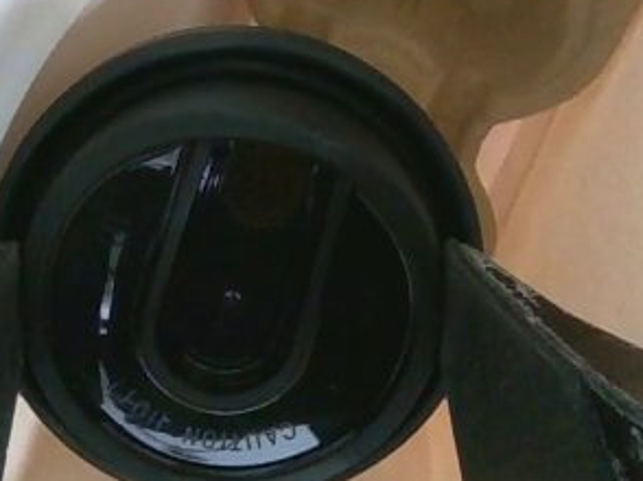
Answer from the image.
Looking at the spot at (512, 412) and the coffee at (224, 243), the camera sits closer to the spot at (512, 412).
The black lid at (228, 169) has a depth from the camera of 144 mm.
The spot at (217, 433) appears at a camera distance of 154 mm.
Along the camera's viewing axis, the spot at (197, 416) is 153 mm out.
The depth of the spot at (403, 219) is 143 mm.
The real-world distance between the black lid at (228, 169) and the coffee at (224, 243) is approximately 13 mm.
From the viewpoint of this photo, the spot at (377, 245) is 149 mm away.
